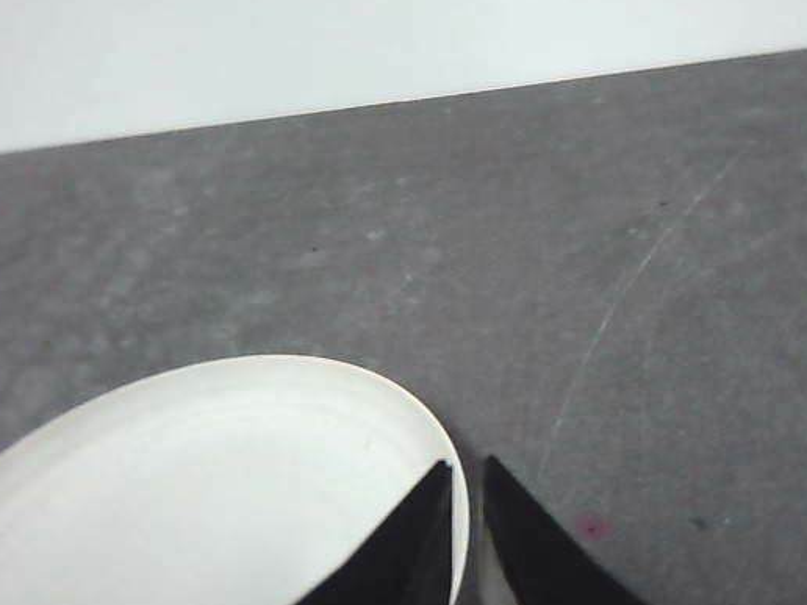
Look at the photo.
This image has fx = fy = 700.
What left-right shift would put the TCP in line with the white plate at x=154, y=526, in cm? 12.1cm left or so.
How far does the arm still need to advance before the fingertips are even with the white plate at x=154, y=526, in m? About 0.124m, forward only.
